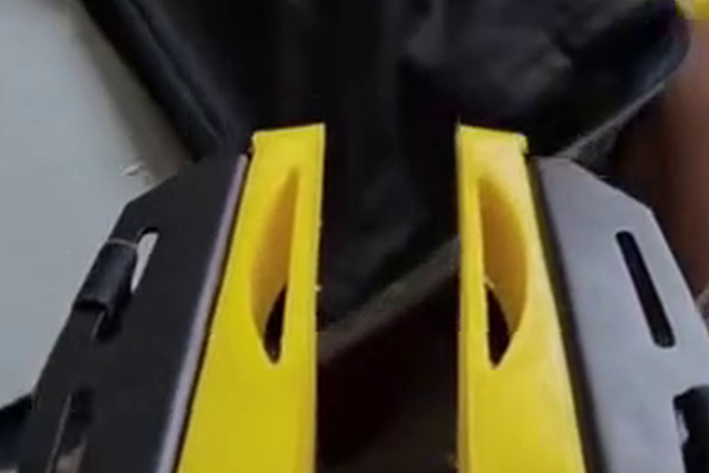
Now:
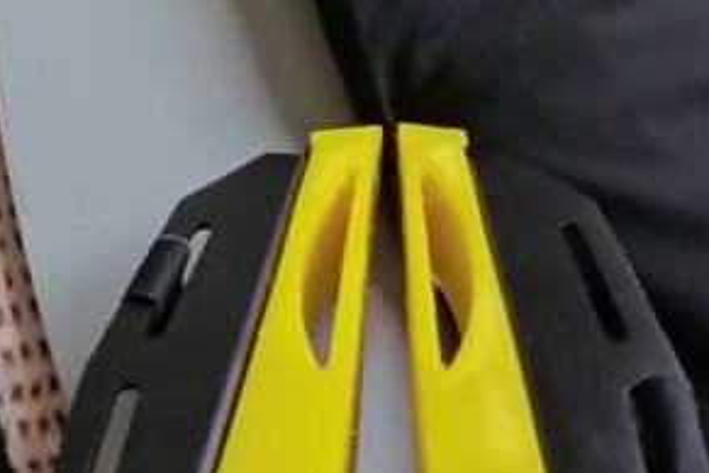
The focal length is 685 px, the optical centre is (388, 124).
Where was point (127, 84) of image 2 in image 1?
out of view
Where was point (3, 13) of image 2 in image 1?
out of view
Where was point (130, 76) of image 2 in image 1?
out of view
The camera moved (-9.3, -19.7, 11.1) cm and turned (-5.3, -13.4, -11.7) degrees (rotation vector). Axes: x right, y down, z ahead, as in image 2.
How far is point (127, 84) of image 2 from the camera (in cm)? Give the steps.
In image 1: out of view, so can't triangulate
Depth by eye ≈ 19.3 cm
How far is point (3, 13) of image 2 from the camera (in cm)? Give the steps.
In image 1: out of view, so can't triangulate
Depth by eye ≈ 19.2 cm
